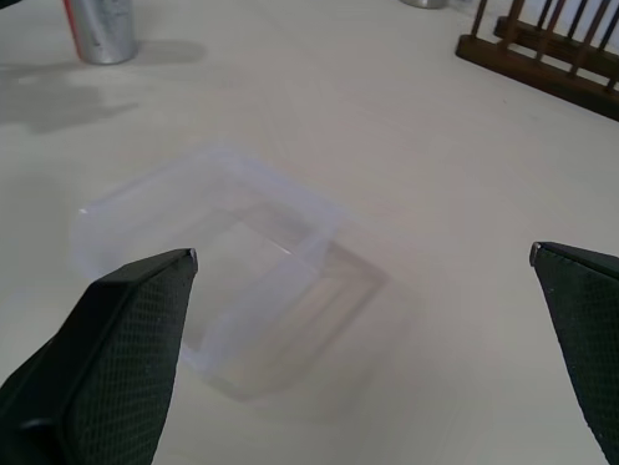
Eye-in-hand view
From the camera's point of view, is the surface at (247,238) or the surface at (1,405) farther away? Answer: surface at (247,238)
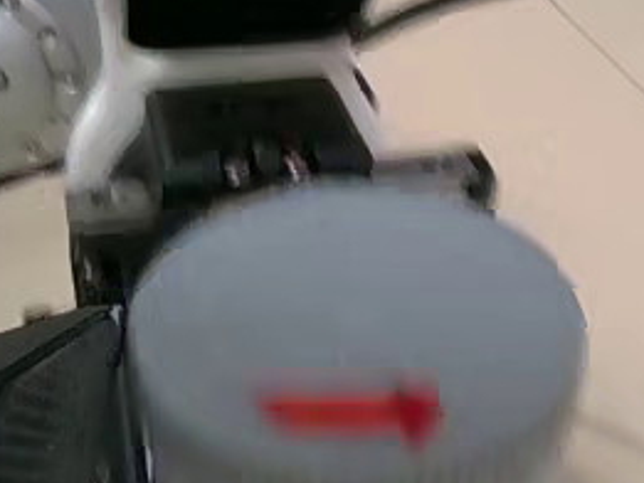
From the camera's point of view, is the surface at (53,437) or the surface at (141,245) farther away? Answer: surface at (141,245)
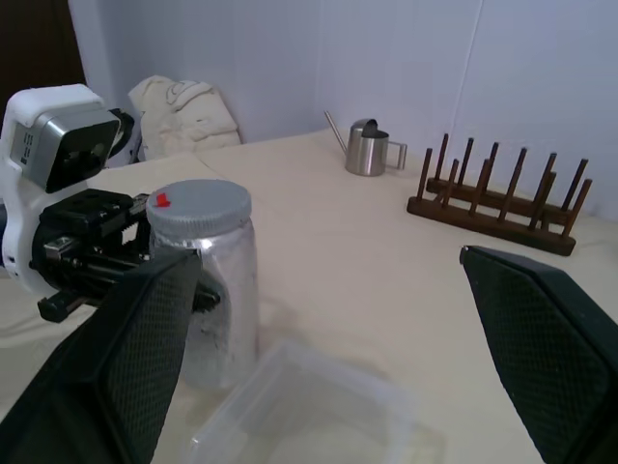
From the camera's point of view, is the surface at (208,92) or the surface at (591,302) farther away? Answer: surface at (208,92)
